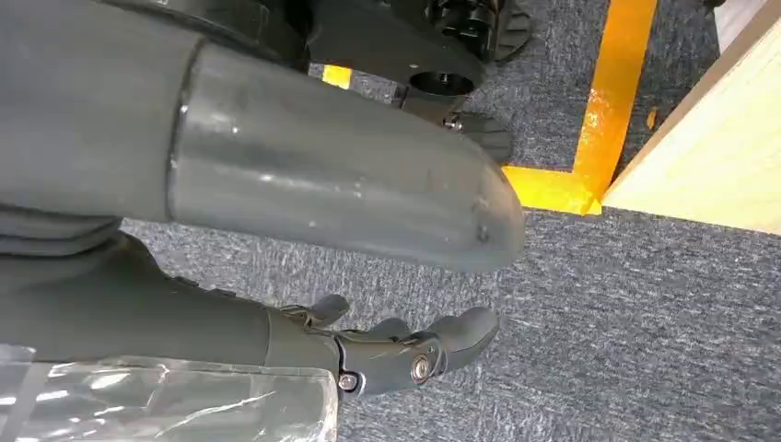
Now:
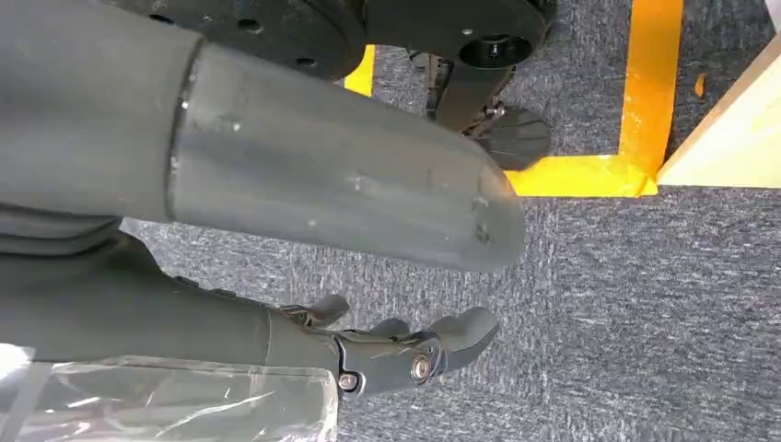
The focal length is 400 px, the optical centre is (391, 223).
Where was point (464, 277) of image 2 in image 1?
[418, 270]
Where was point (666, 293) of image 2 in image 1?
[595, 305]
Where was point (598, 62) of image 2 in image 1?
[565, 81]
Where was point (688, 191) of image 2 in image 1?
[628, 215]
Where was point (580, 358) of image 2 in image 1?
[513, 356]
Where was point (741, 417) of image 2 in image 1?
[641, 420]
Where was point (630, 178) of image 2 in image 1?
[578, 196]
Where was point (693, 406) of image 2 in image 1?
[602, 407]
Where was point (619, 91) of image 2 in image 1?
[580, 112]
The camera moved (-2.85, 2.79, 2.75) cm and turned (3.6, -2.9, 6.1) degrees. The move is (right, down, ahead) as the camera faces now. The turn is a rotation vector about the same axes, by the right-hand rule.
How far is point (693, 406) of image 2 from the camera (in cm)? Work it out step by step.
In image 1: (602, 407)
Lens distortion: small
With the camera's turn undone = (602, 407) rotated by (-3.6, 2.9, -6.1) degrees = (657, 418)
Parallax in x = 657 - 693 = -36 px
Pixels from centre = 657 - 391 = 266 px
Depth = (focal length · move right - pixels from centre · move ahead) / parallax = (400 · (-2.85) - 266 · 2.75) / (-36) = (-1140 - 731.5) / (-36) = -1871.5 / (-36) = 52.0 cm
